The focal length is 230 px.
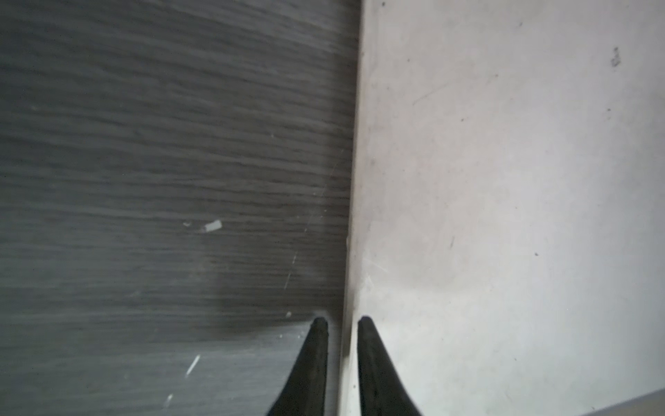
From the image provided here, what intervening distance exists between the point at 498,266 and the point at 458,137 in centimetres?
6.5

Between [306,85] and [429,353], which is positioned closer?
[306,85]

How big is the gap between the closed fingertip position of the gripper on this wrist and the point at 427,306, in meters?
0.04

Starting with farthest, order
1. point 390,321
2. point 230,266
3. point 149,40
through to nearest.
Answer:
point 390,321, point 230,266, point 149,40

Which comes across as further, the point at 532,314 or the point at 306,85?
the point at 532,314

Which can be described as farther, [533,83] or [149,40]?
[533,83]

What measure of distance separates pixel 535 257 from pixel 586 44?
0.304ft

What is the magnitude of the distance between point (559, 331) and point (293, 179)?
17.2cm

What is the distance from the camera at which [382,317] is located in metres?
0.11

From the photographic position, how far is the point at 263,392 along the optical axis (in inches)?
4.03

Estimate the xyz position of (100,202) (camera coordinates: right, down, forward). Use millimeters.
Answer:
(-74, 1, 72)

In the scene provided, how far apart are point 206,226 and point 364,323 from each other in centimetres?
6.5

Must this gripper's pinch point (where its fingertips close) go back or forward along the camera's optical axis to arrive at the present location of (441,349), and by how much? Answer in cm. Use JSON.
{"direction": "forward", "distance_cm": 2.2}

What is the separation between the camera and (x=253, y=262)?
0.289 feet

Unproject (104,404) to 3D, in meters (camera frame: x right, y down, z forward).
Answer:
(-0.087, 0.071, 0.086)

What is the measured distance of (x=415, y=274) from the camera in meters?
0.10

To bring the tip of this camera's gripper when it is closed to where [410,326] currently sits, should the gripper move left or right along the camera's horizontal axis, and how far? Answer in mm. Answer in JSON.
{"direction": "right", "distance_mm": 34}

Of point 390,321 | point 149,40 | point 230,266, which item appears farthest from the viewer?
point 390,321

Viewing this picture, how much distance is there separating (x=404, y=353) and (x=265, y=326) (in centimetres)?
6.8

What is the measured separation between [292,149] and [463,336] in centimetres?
12.0

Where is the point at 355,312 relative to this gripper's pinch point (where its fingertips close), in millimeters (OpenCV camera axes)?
(7, -5, 7)

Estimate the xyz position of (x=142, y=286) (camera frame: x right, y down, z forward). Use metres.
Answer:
(-0.068, 0.028, 0.080)

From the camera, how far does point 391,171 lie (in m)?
0.09

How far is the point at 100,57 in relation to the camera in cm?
6.4

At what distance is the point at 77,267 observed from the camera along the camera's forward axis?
7.4 cm

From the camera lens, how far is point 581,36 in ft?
0.32

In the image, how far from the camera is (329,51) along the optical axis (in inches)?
3.05
